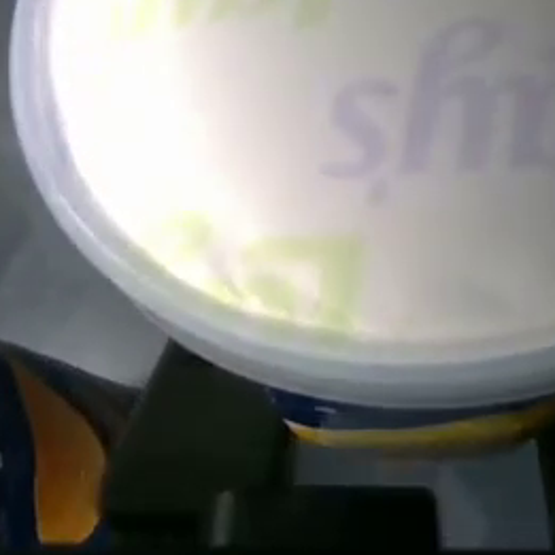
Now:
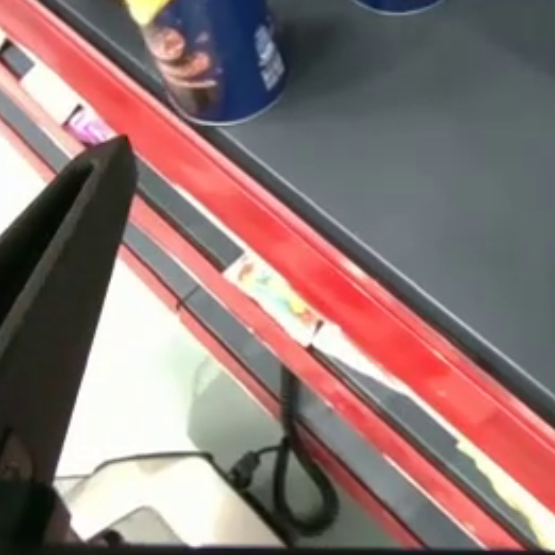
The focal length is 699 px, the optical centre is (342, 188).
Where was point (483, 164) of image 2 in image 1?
out of view
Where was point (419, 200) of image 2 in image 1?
out of view
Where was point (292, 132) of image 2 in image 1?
out of view
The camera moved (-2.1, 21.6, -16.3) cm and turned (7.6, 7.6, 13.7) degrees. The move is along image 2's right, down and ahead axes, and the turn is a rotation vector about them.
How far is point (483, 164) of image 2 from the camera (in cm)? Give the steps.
Match in image 1: out of view, so can't triangulate
Depth by eye: about 33.1 cm
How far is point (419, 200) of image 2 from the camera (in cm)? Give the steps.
Match in image 1: out of view, so can't triangulate
Depth by eye: about 32.4 cm
